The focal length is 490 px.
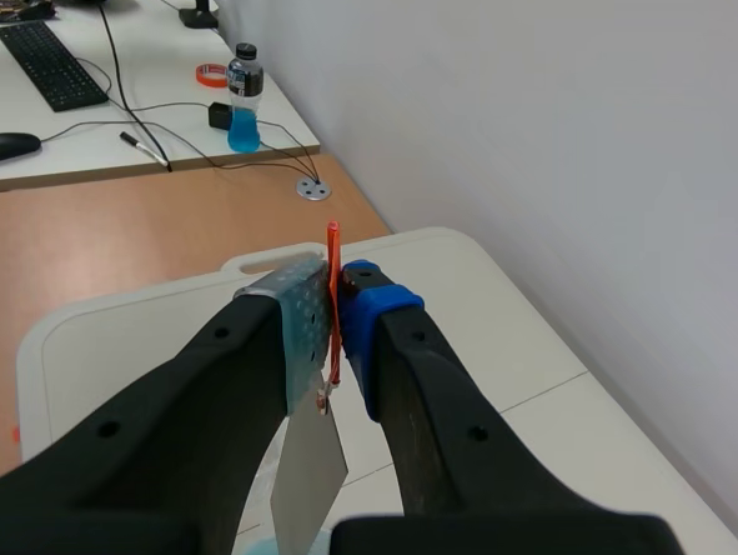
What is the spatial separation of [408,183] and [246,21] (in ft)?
2.797

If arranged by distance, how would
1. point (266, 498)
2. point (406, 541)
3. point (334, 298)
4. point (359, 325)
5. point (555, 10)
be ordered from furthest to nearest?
point (555, 10) → point (266, 498) → point (334, 298) → point (359, 325) → point (406, 541)

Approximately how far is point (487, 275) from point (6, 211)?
31.76 inches

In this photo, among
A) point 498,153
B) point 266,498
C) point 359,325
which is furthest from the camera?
point 498,153

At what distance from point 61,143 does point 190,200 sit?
29.1cm

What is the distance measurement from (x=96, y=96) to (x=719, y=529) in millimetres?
1303

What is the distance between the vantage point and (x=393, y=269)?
2.077ft

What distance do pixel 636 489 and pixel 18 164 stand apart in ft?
3.601

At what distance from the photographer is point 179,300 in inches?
20.81

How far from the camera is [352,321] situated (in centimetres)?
11.4

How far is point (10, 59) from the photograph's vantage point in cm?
112.9

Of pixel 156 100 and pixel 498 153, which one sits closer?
pixel 498 153

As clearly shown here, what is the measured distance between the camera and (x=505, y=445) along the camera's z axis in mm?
63

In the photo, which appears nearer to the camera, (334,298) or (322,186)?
(334,298)

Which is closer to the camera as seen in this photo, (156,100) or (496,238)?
(496,238)

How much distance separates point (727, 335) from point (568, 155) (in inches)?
10.86

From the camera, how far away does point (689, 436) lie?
0.573 meters

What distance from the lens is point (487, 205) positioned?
2.519ft

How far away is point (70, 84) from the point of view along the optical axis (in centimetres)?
109.0

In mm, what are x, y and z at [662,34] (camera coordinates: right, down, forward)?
(302, -250, 484)

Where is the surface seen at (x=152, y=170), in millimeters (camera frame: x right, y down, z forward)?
(-437, -217, 992)

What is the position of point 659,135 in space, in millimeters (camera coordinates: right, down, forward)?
(315, -154, 514)

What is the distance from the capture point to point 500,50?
665 mm
